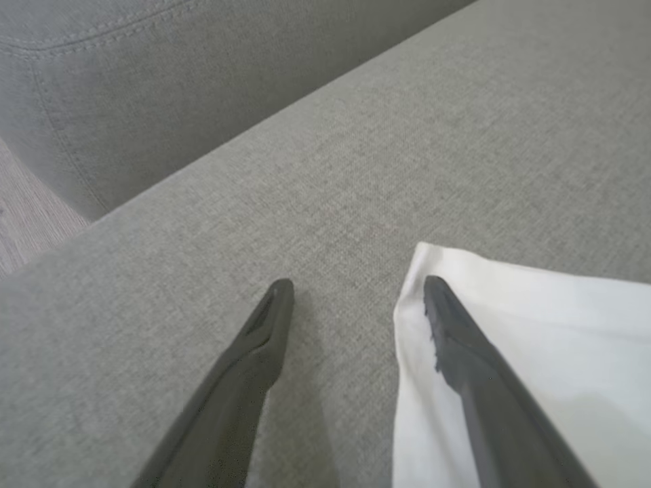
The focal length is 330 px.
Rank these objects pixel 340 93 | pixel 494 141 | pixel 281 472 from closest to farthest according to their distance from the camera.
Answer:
1. pixel 281 472
2. pixel 494 141
3. pixel 340 93

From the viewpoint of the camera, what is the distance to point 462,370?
71 millimetres

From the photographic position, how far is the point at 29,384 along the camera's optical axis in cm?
10.0

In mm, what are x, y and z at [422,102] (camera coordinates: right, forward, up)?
(43, 146, 63)

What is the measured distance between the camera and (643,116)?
130 mm

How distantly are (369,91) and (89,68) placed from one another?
0.18 meters

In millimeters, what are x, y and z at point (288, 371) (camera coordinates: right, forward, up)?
(-10, 92, -36)

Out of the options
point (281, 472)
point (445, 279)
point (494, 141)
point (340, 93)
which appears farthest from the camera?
point (340, 93)

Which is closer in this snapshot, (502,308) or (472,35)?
(502,308)

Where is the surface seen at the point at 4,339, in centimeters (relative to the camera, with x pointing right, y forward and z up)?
(-10.5, 11.1, -3.1)

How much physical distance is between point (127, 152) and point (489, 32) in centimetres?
25.4

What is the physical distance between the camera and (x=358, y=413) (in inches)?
3.35

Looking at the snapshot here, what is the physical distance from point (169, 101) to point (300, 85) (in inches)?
4.37

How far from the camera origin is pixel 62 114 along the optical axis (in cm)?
22.9

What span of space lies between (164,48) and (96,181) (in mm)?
115

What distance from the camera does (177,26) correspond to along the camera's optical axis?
9.07 inches

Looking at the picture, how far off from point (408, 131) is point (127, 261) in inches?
4.60

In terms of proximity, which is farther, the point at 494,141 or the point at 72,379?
the point at 494,141

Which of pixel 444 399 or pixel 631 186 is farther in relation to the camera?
pixel 631 186

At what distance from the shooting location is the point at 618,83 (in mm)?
141

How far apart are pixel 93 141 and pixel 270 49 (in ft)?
0.48

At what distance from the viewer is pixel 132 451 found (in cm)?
8.6

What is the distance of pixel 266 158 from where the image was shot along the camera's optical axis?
0.14 m
